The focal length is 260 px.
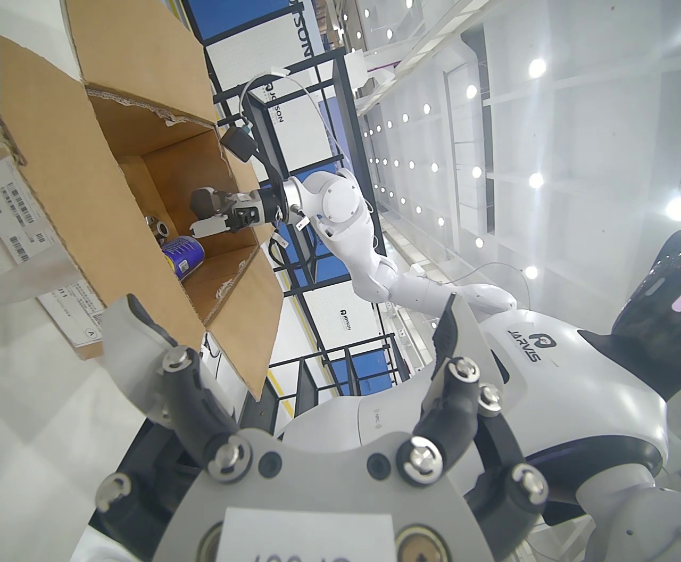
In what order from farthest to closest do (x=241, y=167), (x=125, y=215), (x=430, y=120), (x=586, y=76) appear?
(x=430, y=120) > (x=586, y=76) > (x=241, y=167) > (x=125, y=215)

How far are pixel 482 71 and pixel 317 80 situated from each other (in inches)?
148.48

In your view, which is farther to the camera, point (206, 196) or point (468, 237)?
point (468, 237)

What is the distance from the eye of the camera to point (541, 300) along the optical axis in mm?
4764

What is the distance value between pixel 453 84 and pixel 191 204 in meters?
6.291

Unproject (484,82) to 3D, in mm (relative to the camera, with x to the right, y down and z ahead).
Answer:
(2853, -3633, 4292)

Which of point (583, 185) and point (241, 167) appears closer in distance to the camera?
point (241, 167)

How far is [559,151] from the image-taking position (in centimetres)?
376.7

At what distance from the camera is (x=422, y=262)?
6590 millimetres

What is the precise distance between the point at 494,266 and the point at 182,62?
625.8 cm

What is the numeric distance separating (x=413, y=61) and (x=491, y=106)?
1685 millimetres

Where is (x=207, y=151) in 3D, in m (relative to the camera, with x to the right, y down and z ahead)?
(-0.217, -0.245, 0.456)

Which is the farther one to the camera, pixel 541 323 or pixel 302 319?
pixel 302 319

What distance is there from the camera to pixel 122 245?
164 mm

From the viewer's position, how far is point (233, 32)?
7.606ft

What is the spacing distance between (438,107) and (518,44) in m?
1.669

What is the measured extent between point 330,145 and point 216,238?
2.695m

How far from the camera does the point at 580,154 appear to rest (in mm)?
3531

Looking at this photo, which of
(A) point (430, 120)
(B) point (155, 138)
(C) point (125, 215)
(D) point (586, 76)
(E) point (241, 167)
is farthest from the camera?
(A) point (430, 120)

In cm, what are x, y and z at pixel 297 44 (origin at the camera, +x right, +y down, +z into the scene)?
(-27.9, -235.6, 237.1)

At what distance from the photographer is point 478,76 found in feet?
14.059

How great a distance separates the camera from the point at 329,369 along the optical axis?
3.431m

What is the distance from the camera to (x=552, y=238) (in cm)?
430.5
